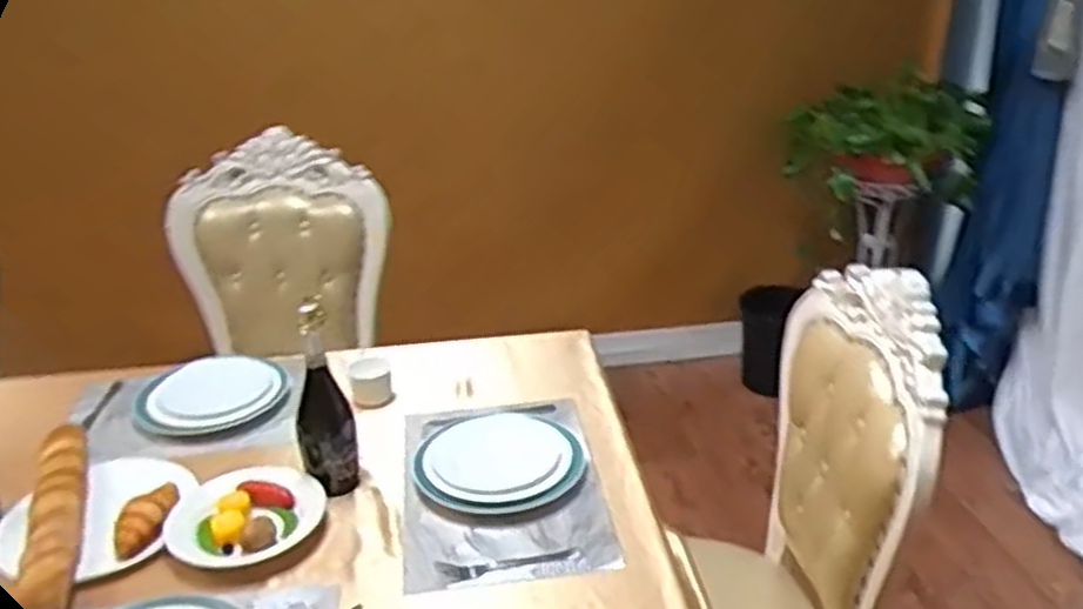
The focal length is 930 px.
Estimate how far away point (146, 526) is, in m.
1.323
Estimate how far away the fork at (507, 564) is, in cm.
129.8
